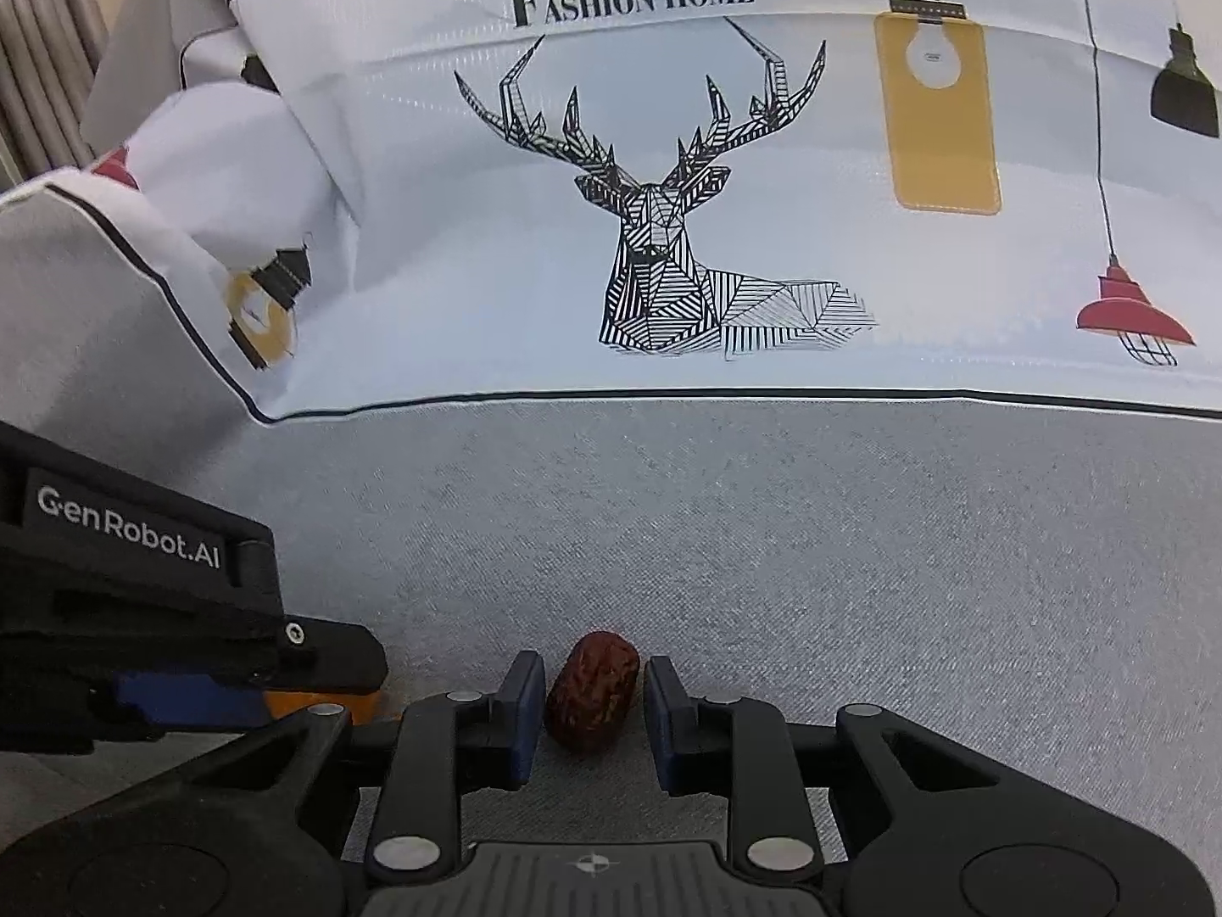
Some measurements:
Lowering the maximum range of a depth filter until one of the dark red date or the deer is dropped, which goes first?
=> the deer
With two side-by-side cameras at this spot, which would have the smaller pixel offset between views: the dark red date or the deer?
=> the deer
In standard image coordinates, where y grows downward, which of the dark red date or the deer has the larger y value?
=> the dark red date
